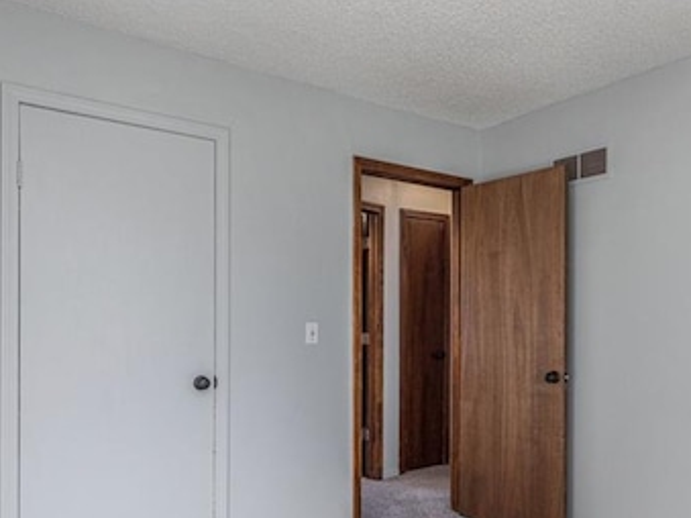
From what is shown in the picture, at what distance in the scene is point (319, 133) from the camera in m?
3.48

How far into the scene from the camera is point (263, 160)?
3.27 metres

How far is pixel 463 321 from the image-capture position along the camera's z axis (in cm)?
392

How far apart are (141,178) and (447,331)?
3.10 meters

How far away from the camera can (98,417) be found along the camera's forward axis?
2.75 metres

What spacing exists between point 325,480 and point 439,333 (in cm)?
216

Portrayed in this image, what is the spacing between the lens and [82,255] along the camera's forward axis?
2752mm

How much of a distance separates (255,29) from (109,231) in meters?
1.03

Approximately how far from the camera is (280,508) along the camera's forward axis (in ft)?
10.5

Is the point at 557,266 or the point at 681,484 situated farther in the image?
the point at 557,266

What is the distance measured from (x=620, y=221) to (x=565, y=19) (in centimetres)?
108

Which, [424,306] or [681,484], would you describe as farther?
[424,306]

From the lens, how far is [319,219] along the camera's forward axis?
3434 mm

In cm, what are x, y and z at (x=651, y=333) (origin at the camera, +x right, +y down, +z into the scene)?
(146, 36, 299)

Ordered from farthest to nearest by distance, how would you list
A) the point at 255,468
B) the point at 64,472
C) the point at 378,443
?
the point at 378,443
the point at 255,468
the point at 64,472

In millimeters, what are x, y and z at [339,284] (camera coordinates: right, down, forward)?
(-24, 140, 3480)

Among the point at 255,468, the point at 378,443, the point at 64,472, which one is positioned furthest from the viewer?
the point at 378,443

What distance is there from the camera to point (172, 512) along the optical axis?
114 inches

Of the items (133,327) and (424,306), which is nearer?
(133,327)

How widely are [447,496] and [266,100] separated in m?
2.74

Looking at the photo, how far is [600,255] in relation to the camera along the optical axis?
10.8ft

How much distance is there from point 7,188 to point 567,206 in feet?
8.51

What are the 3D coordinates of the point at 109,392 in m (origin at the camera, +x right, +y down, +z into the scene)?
(-0.97, 0.56, 2.78)
